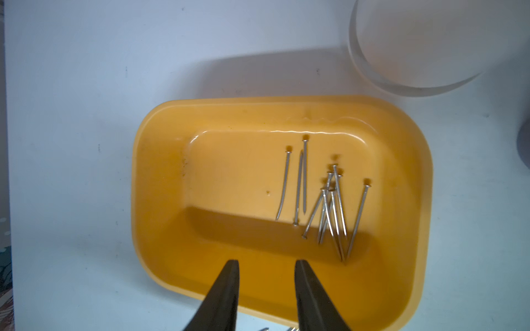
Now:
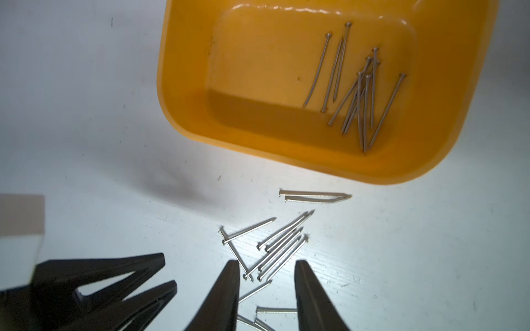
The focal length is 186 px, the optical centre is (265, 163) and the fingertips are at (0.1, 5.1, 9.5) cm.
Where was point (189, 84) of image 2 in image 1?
[164, 216]
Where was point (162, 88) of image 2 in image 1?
[136, 231]
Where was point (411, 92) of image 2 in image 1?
[379, 199]
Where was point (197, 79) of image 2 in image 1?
[173, 202]
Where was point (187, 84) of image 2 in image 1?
[163, 217]
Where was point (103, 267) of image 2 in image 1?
out of view
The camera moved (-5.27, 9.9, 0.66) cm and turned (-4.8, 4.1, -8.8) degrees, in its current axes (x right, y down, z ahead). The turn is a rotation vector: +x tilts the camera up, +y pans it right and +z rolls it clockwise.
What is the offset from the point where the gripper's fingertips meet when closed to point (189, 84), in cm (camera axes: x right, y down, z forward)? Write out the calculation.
Same point in image 1: (164, 216)
Lens distortion: small, but non-square pixels can throw off triangulation
Estimated depth ≈ 19.9 cm
Right of the camera ≈ -8.2 cm
Down from the camera ≈ -7.9 cm
Offset = (right, down, depth) - fingertips = (-8.2, -7.9, 19.9) - (0.1, 5.1, 9.5) = (-8.3, -13.0, 10.4) cm
Between the fingers? no
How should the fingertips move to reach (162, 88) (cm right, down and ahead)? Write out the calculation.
Same point in image 1: (136, 231)
Lens distortion: small, but non-square pixels can throw off triangulation
Estimated depth ≈ 16.9 cm
Right of the camera ≈ -9.4 cm
Down from the camera ≈ -6.3 cm
Offset = (right, down, depth) - fingertips = (-9.4, -6.3, 16.9) - (0.1, 5.1, 9.5) = (-9.5, -11.4, 7.4) cm
Between the fingers? no
